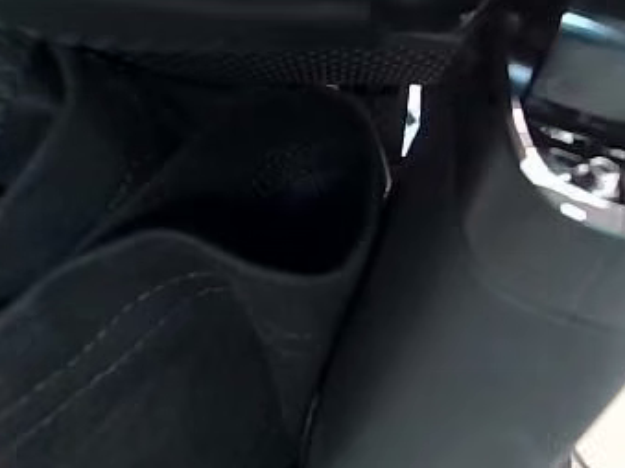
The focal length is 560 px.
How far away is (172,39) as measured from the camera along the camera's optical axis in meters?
0.06

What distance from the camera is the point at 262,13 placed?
0.198 feet

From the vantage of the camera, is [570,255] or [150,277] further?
[150,277]

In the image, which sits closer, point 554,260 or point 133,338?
point 554,260

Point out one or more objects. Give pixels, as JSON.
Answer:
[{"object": "dark cloth", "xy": [72, 369]}]

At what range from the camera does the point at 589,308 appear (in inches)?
2.33

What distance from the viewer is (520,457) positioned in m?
0.07

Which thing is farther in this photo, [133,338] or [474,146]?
[133,338]

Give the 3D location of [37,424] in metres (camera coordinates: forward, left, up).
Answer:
(0.082, 0.038, -0.026)

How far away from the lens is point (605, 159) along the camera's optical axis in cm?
5.8

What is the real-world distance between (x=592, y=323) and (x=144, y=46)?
0.198 feet

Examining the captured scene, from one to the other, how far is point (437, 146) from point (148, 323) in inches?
1.85

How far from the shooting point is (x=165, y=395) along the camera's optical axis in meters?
0.08

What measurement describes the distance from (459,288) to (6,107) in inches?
2.51

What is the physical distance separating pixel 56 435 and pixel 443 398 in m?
0.05

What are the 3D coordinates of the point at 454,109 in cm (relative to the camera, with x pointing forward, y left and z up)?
(6.1, -1.6, 1.4)

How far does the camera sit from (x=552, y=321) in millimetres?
61

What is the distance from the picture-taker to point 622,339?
0.201ft
